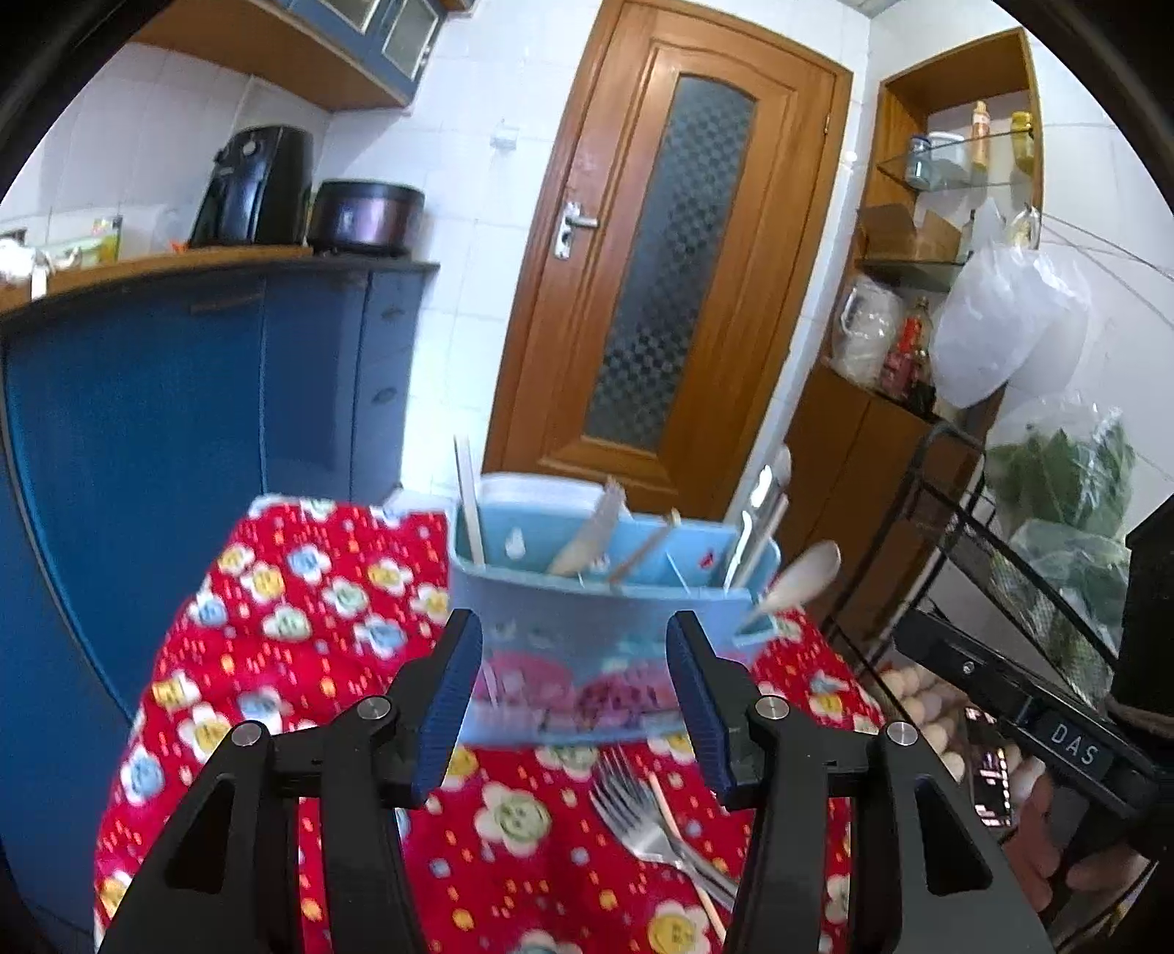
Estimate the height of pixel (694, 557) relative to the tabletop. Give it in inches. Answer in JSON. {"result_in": 4.4}
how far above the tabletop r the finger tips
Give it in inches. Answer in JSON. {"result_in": 6.2}
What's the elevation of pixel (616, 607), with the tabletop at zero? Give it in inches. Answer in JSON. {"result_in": 4.8}
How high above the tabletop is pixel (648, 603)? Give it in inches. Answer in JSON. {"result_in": 5.0}
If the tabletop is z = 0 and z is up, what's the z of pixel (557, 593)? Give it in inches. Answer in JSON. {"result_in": 5.0}
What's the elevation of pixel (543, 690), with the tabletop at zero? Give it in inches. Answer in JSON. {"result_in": 2.5}
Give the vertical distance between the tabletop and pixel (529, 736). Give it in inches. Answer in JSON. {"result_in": 0.6}
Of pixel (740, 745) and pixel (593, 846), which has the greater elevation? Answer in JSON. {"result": "pixel (740, 745)"}
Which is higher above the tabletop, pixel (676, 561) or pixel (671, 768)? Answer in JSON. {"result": "pixel (676, 561)"}
